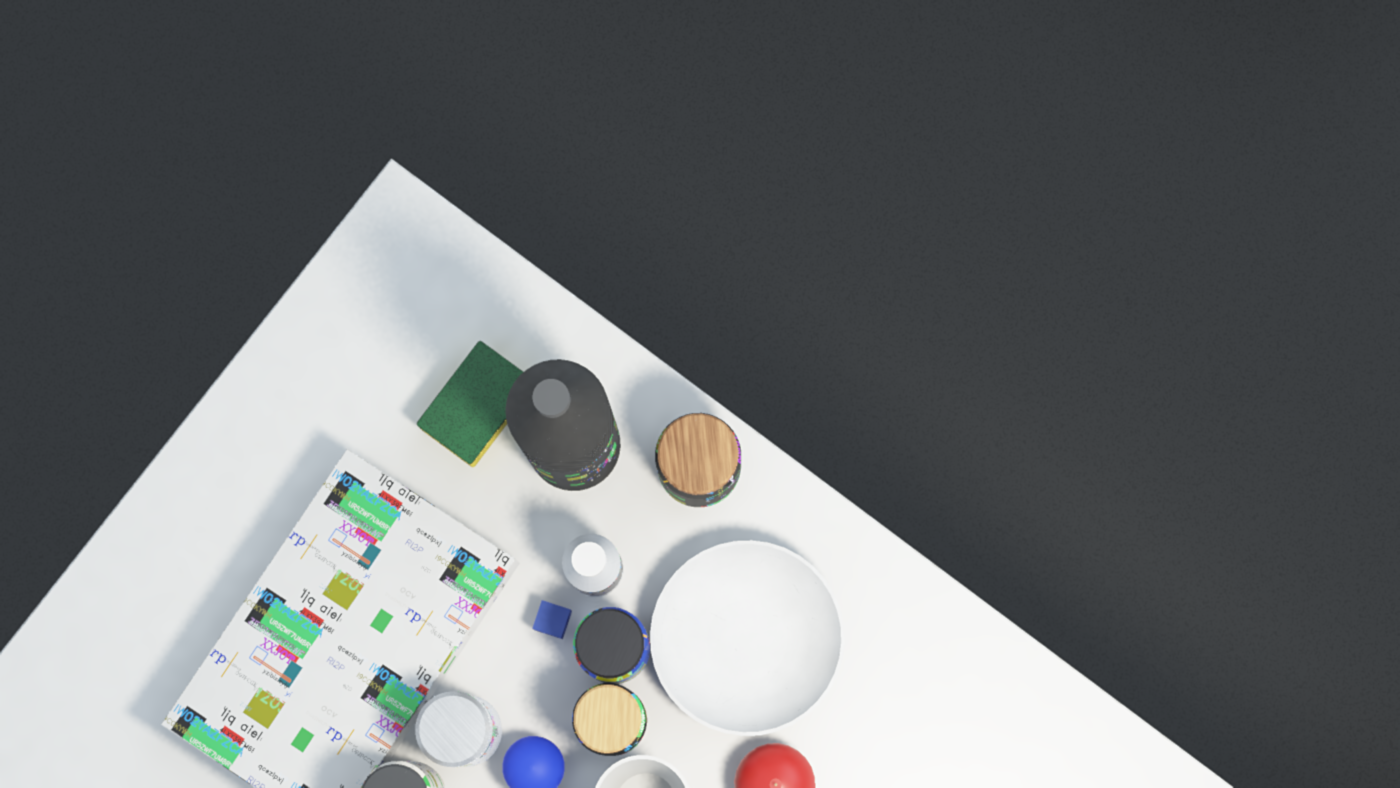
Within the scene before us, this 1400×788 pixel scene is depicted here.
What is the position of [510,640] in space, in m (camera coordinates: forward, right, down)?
(2.322, -0.176, 0.229)

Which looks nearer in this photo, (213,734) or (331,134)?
(213,734)

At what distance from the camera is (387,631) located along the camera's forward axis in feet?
7.455

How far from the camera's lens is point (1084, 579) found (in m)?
3.083

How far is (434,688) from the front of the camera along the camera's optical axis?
7.537 ft

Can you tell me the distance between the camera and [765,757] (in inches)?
88.35

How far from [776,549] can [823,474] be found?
32.47 inches

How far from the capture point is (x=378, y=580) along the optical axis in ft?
7.477

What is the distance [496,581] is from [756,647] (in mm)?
249

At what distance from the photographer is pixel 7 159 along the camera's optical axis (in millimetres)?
3175

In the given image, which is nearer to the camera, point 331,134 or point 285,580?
point 285,580

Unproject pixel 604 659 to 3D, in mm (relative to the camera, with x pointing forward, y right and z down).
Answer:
(2220, -85, 236)

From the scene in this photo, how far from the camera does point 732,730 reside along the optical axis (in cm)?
226.3

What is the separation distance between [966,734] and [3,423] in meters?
1.413

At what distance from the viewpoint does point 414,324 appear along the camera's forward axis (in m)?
2.366

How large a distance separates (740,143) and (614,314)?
27.1 centimetres

